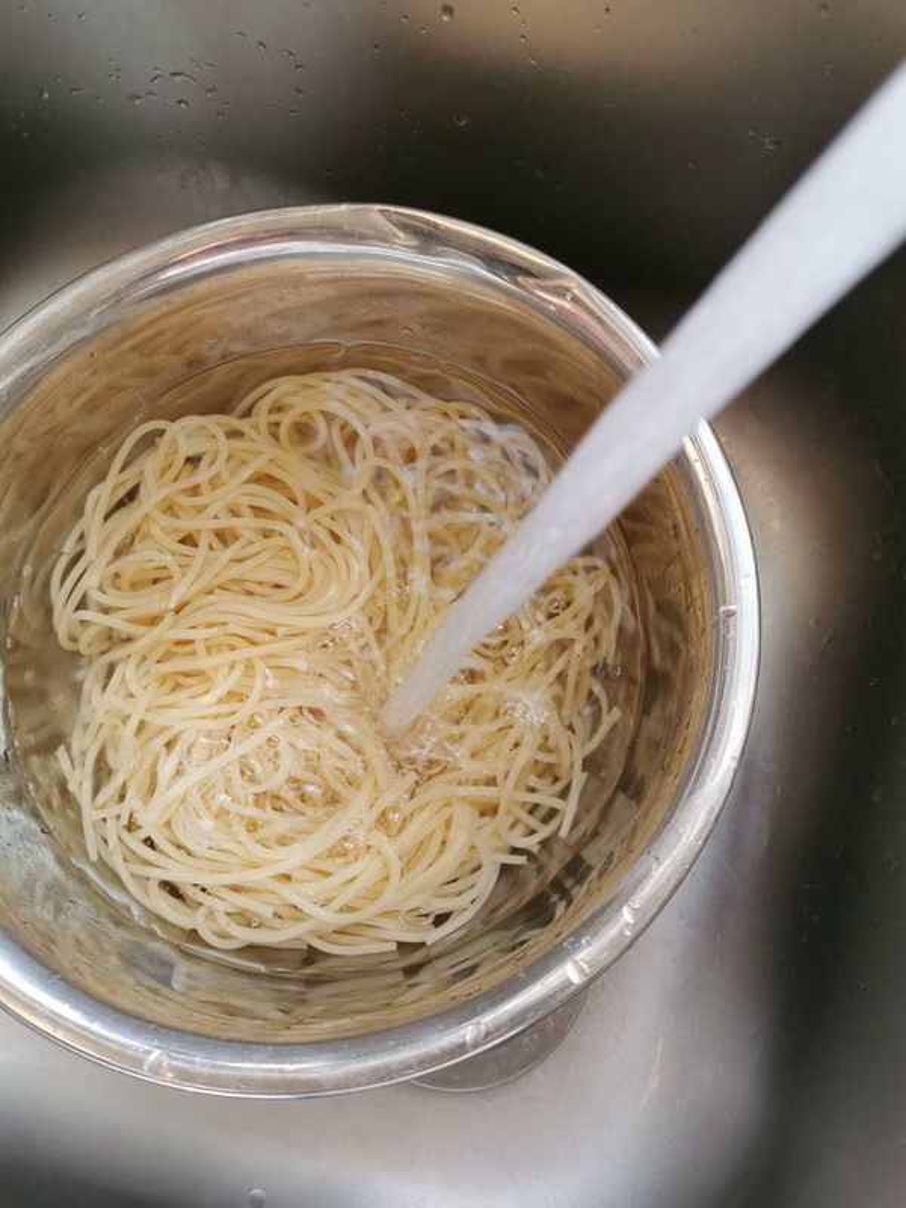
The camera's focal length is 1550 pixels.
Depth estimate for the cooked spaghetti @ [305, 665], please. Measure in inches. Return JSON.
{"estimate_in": 16.6}
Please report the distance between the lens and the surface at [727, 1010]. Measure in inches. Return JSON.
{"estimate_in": 18.0}
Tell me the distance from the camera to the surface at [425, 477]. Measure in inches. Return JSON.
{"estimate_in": 17.0}
